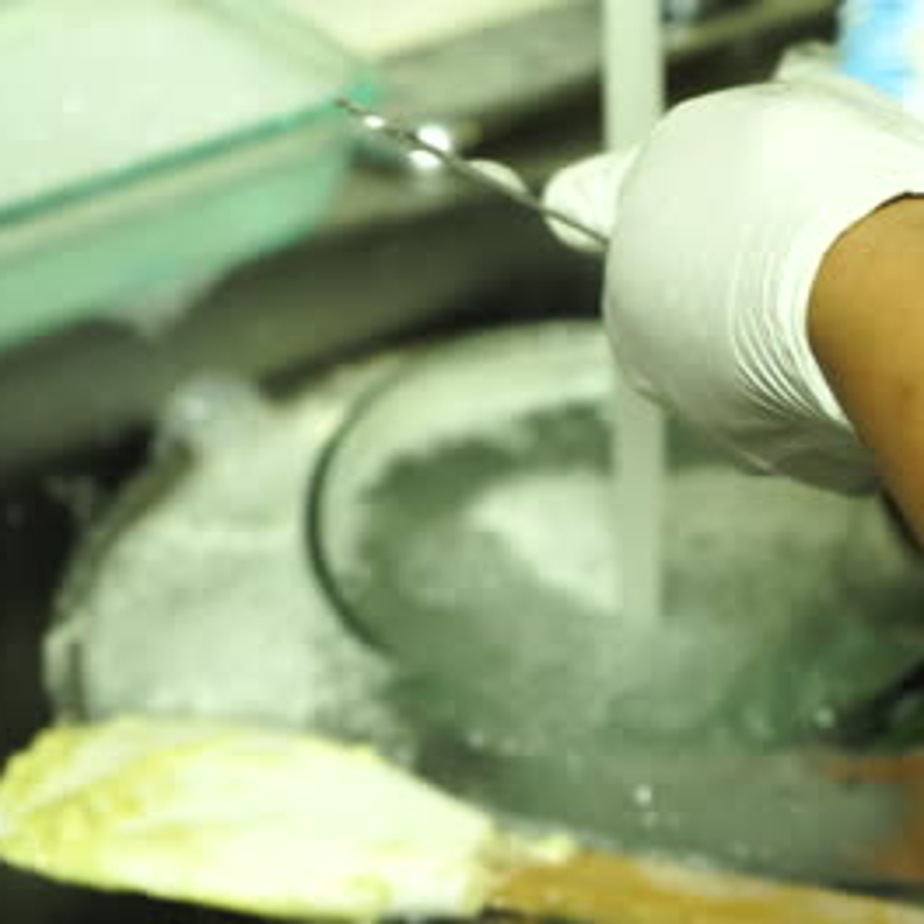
the white latex glove at (764, 253) depth (from camera) ... 56.6 cm
how much farther the point at (600, 712) is than the thin metal rod at (467, 169) ... 14.9 cm
the point at (736, 792) range from camera ... 76.2 cm
the point at (19, 148) depth value ... 82.5 cm
distance the point at (736, 792) to the thin metal rod at (467, 169) ... 24.8 cm
